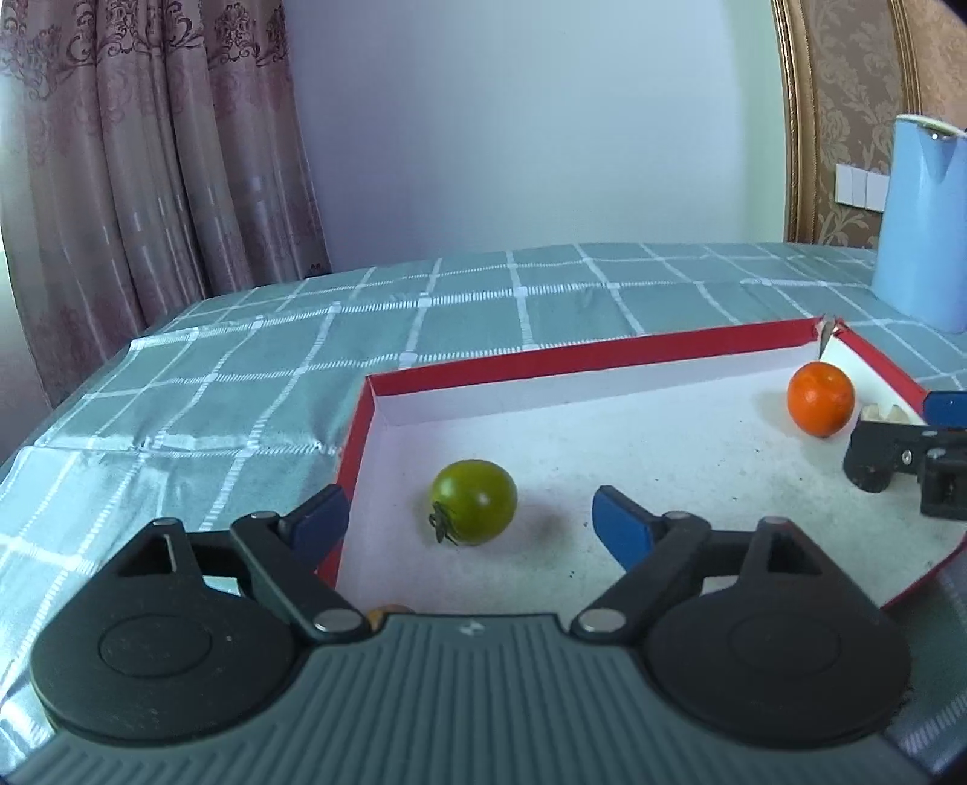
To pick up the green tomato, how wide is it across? Around 35 millimeters across.
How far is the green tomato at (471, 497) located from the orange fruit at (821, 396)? roughly 195 millimeters
